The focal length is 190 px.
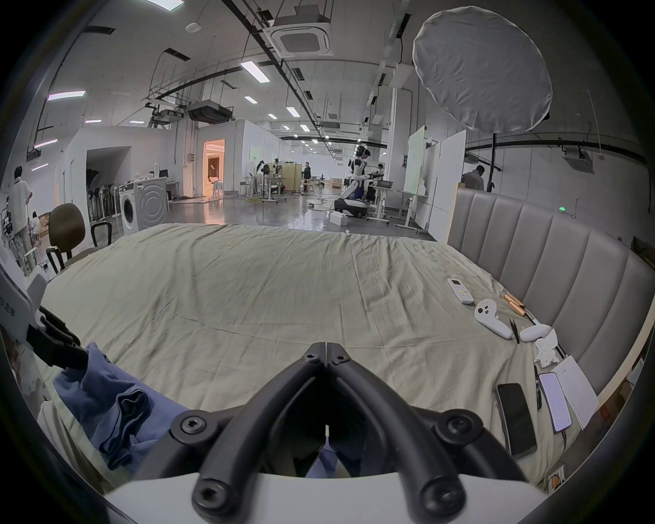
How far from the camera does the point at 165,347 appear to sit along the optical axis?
0.819 ft

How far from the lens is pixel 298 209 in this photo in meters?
4.55

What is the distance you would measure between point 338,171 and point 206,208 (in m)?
4.65

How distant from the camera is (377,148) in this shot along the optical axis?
6.22 metres

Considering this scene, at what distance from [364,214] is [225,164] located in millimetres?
5669

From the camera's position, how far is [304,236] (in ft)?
2.98

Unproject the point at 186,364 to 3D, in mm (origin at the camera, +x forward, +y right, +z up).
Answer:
(234, -234, -169)

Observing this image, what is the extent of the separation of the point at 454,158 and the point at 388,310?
2.92 metres

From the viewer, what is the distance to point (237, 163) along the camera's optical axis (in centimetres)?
595.5

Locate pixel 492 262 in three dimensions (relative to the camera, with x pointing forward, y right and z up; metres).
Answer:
(0.626, 0.699, -0.001)

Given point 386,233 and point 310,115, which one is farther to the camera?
point 310,115

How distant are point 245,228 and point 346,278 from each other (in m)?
0.69

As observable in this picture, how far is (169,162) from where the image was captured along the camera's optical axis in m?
5.09

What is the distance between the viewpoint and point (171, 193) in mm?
5227

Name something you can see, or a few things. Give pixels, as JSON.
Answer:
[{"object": "padded headboard", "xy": [553, 269]}]

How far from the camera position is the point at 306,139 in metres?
6.32

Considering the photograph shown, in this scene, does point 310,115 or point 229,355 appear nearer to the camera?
point 229,355

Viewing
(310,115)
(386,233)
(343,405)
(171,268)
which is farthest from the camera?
(310,115)
